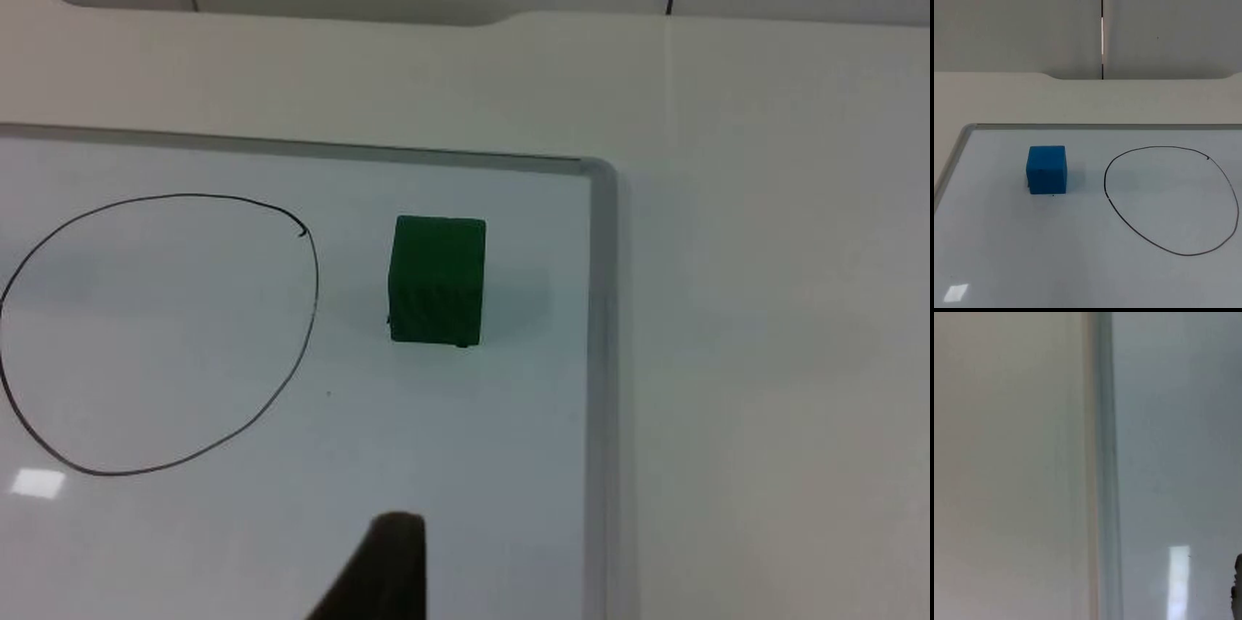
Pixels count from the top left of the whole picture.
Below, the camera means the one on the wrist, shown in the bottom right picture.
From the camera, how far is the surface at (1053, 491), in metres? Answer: 0.293m
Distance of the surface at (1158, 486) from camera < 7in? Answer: no
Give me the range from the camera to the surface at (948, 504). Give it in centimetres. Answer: 28.2cm
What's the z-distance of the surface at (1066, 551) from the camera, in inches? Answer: 11.2in
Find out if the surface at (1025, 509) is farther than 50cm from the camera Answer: no
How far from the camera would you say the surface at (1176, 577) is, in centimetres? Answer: 29.1cm
